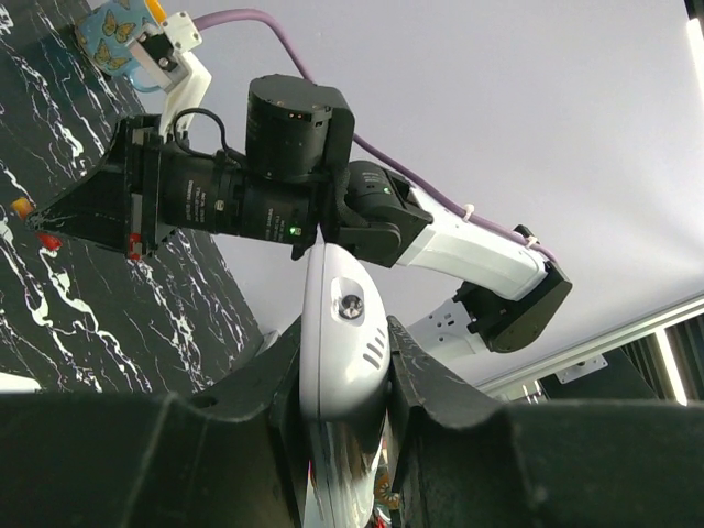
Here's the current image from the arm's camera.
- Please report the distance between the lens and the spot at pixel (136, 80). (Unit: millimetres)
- 685 mm
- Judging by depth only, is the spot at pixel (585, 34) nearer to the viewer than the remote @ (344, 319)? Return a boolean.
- false
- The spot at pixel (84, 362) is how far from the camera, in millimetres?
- 371 mm
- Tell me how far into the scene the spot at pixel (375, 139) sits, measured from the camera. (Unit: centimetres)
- 80.5 cm
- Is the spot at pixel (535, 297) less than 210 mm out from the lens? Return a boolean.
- false
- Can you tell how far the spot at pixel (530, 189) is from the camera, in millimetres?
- 825 mm
